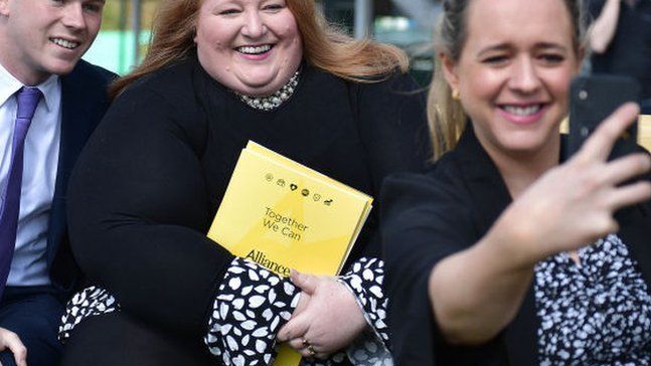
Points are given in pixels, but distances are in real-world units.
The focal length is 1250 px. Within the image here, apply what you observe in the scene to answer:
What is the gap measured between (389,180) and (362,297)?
0.67 meters

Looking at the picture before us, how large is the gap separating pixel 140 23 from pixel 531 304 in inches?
850

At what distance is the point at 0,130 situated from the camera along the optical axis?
3.21 m

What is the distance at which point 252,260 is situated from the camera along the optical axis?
112 inches

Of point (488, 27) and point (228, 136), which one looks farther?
point (228, 136)

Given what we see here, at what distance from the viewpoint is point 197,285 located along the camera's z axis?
2734 mm

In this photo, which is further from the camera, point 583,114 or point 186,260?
point 186,260

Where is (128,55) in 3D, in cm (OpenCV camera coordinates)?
(-359, -232, 2267)

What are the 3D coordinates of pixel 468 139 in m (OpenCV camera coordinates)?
(0.25, -0.08, 2.23)

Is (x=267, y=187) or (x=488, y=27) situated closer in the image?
(x=488, y=27)

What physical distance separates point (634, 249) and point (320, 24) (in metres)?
1.22

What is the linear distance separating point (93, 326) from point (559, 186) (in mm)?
1563

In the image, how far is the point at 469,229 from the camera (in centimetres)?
206

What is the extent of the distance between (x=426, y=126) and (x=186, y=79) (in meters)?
0.64

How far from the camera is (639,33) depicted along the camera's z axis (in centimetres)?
787

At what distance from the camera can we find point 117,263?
2.81 meters

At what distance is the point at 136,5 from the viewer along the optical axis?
893 inches

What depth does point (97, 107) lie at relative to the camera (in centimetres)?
334

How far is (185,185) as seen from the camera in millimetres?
2937

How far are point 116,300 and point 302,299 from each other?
469mm

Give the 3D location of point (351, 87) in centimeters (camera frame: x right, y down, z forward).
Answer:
(7, -24, 317)
